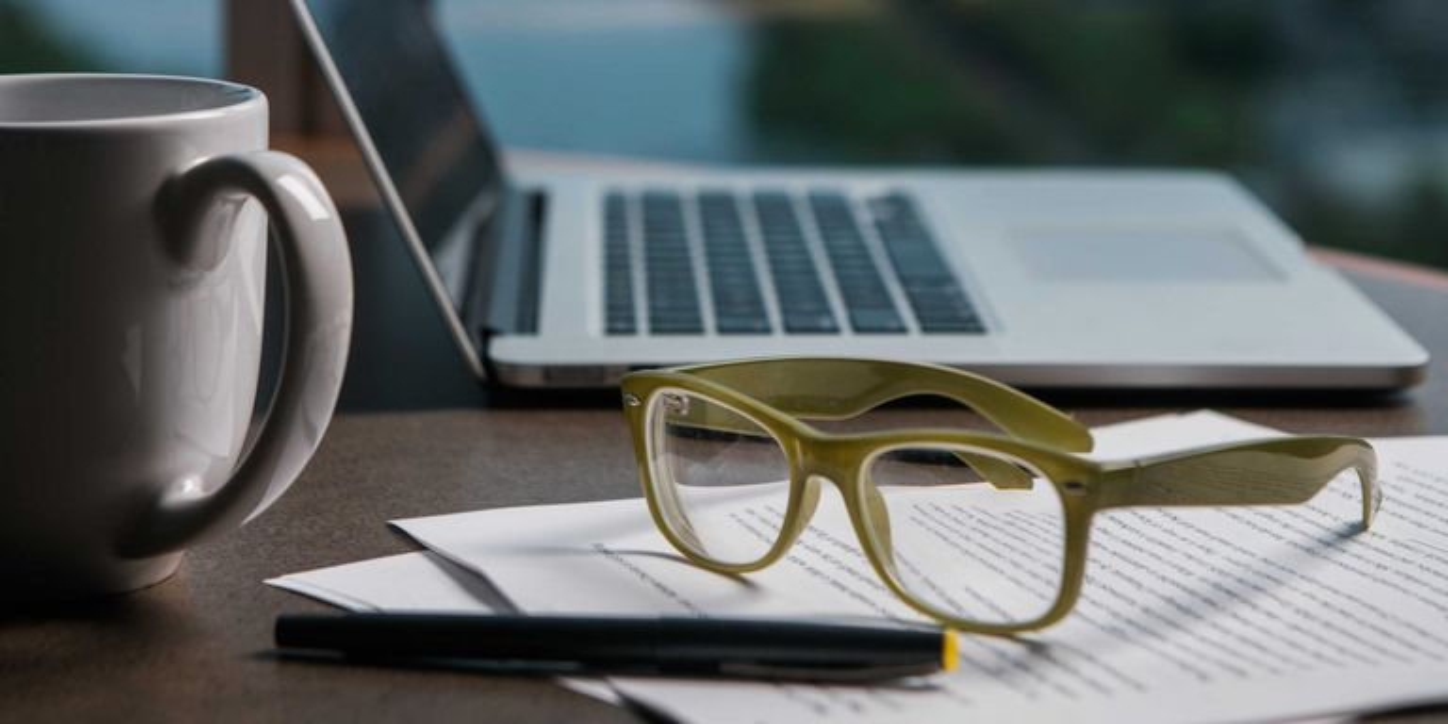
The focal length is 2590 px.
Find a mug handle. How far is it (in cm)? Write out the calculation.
Location: (302, 344)
Opposite edges: (230, 528), (287, 155)
Size in pixels = √((287 - 230)² + (528 - 155)²) = 377 px
Actual size ≈ 7.3 cm
Depth = focal length · actual size / size in pixels = 2590 · 7.3 / 377 = 50.2 cm
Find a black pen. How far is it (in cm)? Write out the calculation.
Location: (626, 641)
Opposite edges: (281, 636), (954, 653)
Size in pixels = √((954 - 281)² + (653 - 636)²) = 673 px
Actual size ≈ 12.7 cm
Depth = focal length · actual size / size in pixels = 2590 · 12.7 / 673 = 48.9 cm
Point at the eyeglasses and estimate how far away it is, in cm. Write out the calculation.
Location: (928, 477)
Opposite edges: (634, 449), (1375, 511)
Size in pixels = √((1375 - 634)² + (511 - 449)²) = 744 px
Actual size ≈ 15.8 cm
Depth = focal length · actual size / size in pixels = 2590 · 15.8 / 744 = 55.0 cm
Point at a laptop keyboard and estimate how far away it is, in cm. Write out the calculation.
Location: (777, 264)
Opposite edges: (604, 253), (958, 279)
Size in pixels = √((958 - 604)² + (279 - 253)²) = 355 px
Actual size ≈ 10.8 cm
Depth = focal length · actual size / size in pixels = 2590 · 10.8 / 355 = 78.8 cm
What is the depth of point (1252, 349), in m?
0.703
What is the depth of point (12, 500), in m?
0.502
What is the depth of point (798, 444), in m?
0.533
